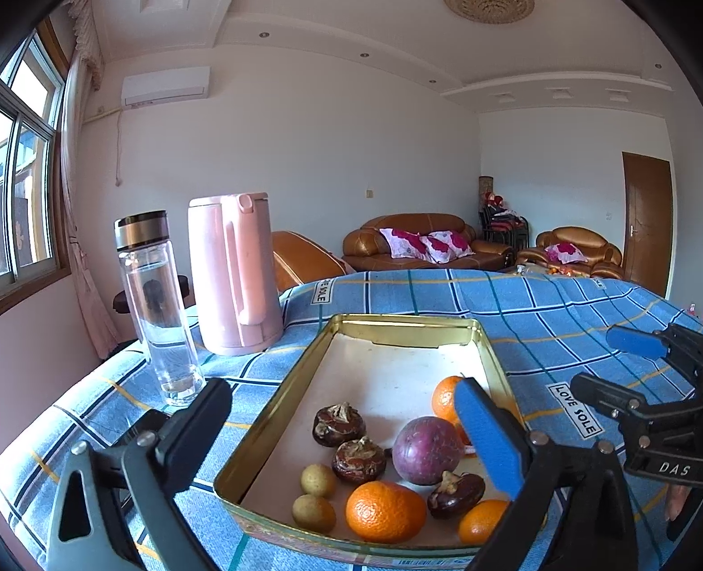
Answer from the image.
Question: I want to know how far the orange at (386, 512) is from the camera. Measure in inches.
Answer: The orange at (386, 512) sits about 4.1 in away.

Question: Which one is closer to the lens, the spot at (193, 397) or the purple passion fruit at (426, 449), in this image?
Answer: Going with the purple passion fruit at (426, 449).

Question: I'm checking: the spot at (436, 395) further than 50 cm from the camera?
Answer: No.

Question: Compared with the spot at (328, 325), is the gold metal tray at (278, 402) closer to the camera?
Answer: Yes.

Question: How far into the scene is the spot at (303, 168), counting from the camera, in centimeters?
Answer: Roughly 247.8 cm.

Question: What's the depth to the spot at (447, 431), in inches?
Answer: Around 6.1 in.

